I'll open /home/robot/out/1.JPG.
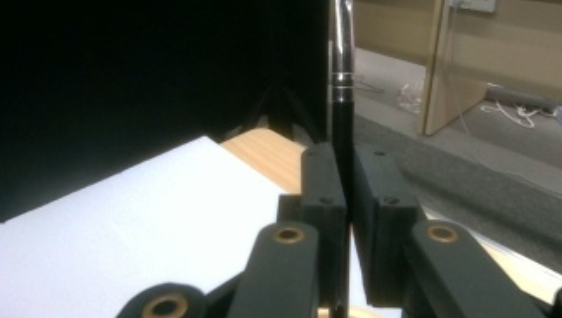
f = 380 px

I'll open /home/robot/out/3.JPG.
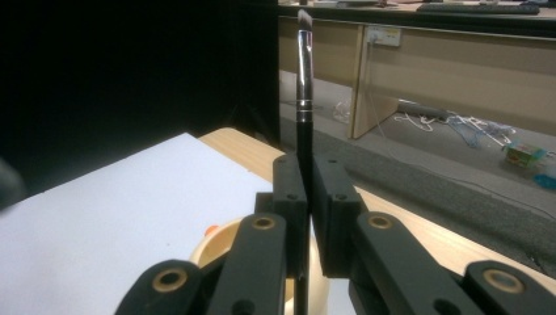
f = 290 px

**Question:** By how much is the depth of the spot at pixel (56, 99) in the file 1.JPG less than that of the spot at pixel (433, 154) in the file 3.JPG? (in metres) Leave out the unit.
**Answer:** 0.93

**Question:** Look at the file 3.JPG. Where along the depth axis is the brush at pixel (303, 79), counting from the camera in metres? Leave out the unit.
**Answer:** 0.11

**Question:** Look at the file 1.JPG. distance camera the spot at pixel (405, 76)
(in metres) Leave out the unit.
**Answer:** 2.43

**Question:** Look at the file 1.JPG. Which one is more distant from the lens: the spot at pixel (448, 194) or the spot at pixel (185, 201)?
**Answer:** spot at pixel (448, 194)

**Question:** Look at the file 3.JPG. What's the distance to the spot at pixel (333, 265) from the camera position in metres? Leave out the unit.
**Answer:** 0.08

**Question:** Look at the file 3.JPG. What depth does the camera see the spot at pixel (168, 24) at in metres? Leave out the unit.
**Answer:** 0.99

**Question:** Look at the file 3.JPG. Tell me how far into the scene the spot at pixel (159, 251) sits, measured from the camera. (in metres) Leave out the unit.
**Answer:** 0.33

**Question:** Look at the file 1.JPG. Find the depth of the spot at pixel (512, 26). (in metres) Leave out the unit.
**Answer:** 1.34

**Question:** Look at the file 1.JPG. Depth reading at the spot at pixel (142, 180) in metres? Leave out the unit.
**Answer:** 0.46

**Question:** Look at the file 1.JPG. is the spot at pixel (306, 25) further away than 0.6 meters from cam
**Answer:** yes

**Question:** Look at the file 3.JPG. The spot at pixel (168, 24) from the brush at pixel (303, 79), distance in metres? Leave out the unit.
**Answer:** 1.06

